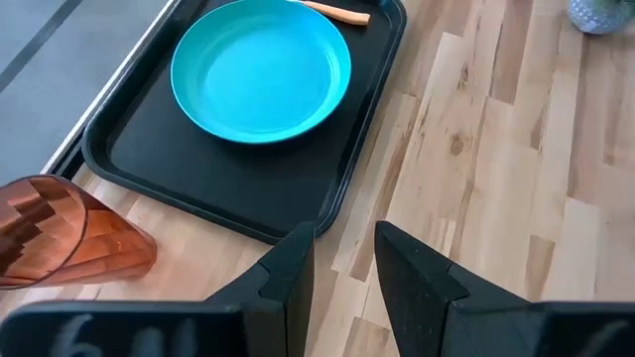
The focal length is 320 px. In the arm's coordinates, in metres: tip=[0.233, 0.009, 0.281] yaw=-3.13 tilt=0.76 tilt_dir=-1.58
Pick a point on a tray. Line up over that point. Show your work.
Tray: at (259, 188)
Where the gripper would land: (325, 297)
Error right in the picture ~ -0.086 m
Error up in the picture ~ 0.135 m
Picture right, in the arm's axes = (cos(yaw), sin(yaw)) = (cos(-3.13), sin(-3.13)) = (-1.000, -0.012)
Picture up, in the arm's axes = (-sin(yaw), cos(yaw)) = (0.012, -1.000)
Move = error right * picture right + error up * picture up = -0.086 * (-1.000, -0.012) + 0.135 * (0.012, -1.000) = (0.088, -0.134) m
Target = tip + move = (0.233, 0.009) + (0.088, -0.134) = (0.321, -0.125) m
Length of the move = sqrt(0.088**2 + (-0.134)**2) = 0.160 m
Already lined up (within 0.02 m)? 0.160 >= 0.02, so no
